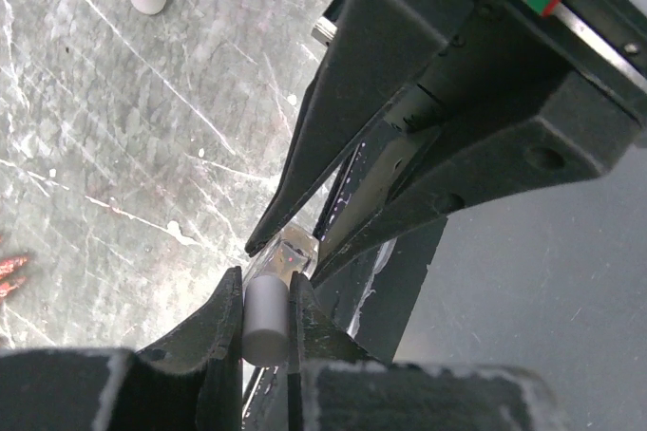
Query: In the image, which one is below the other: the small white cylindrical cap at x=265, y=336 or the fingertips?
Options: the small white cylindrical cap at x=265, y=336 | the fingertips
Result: the small white cylindrical cap at x=265, y=336
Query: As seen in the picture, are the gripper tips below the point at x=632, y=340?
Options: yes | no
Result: no
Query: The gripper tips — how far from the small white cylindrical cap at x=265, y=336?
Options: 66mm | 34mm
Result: 34mm
